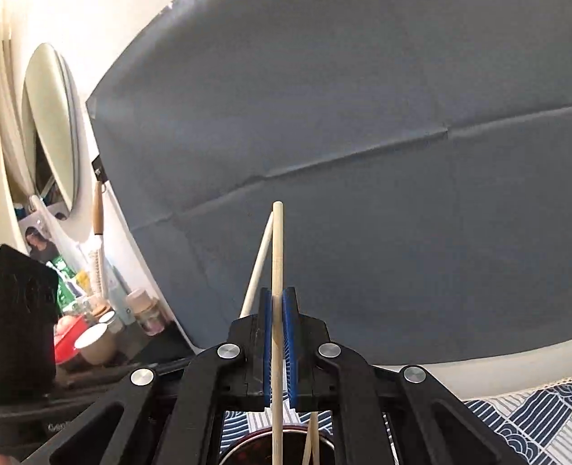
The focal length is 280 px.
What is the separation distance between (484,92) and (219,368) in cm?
28.5

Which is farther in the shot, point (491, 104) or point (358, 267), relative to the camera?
point (358, 267)

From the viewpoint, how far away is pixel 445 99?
20.5 centimetres

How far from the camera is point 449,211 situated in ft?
0.806

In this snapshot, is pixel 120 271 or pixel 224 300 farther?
pixel 120 271

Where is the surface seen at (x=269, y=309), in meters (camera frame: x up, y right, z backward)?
(-0.030, -0.006, -0.108)

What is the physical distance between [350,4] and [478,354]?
448mm

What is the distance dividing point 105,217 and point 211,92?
439 mm

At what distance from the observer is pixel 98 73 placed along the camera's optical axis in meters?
0.390

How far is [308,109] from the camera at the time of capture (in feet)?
0.881

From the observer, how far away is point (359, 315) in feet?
1.143

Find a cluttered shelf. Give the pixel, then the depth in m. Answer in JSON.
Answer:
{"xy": [100, 316], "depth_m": 0.621}

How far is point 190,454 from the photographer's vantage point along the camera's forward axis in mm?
42

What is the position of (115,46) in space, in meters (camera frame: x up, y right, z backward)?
(0.333, -0.300, -0.345)

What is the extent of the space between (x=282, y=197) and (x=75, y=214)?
68.5cm

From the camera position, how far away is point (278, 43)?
0.249 metres

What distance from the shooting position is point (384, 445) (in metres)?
0.045

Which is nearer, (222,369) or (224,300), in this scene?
(222,369)
